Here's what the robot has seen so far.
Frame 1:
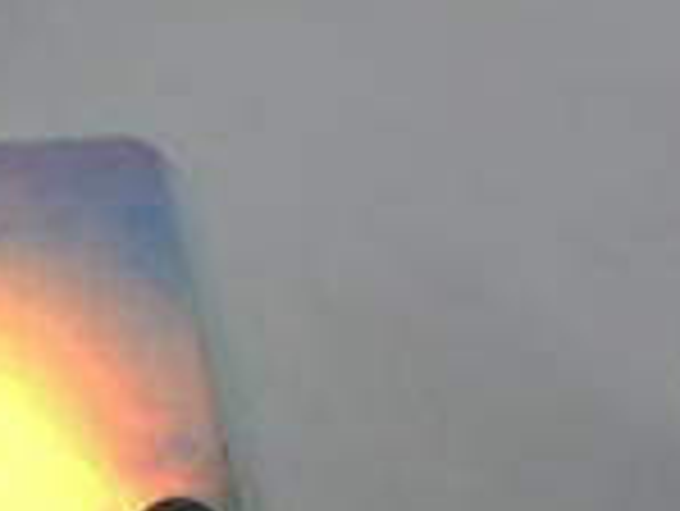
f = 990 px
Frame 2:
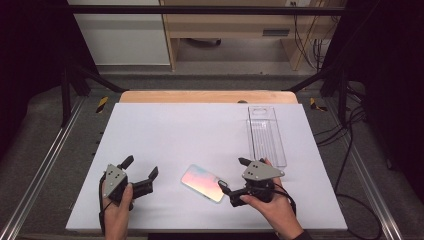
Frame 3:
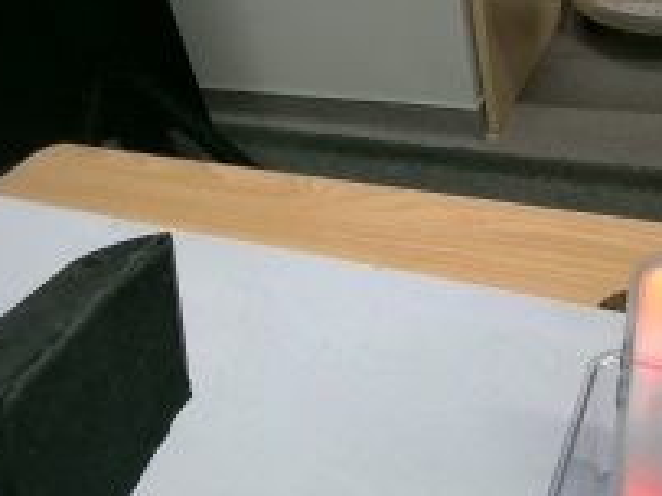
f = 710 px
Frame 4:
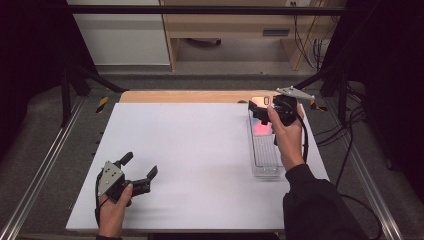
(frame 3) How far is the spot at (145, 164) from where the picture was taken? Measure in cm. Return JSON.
{"answer_cm": 61.9}
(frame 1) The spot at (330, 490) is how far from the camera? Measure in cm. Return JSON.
{"answer_cm": 22.2}
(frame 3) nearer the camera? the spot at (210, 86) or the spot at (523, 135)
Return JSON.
{"answer": "spot at (523, 135)"}
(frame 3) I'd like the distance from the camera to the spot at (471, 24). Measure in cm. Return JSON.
{"answer_cm": 144.1}
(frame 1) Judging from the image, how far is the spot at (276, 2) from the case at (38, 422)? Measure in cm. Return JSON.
{"answer_cm": 18.6}
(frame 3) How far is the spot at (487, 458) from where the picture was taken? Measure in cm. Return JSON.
{"answer_cm": 30.9}
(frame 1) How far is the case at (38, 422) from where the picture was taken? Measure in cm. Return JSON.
{"answer_cm": 21.6}
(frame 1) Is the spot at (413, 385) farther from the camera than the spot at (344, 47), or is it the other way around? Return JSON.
{"answer": "spot at (344, 47)"}
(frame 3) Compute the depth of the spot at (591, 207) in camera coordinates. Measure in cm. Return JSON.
{"answer_cm": 134.5}
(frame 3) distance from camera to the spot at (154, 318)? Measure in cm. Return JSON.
{"answer_cm": 8.6}
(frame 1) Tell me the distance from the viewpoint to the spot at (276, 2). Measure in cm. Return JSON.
{"answer_cm": 34.5}
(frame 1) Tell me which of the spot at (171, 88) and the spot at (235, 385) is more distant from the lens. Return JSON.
{"answer": "spot at (171, 88)"}
